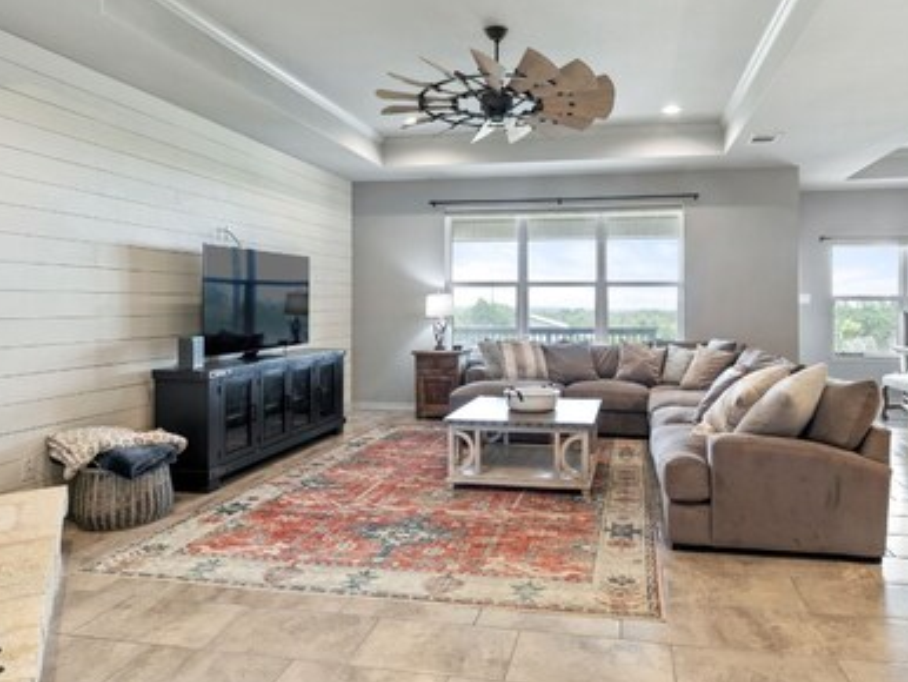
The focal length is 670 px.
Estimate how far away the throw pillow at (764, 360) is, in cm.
490.6
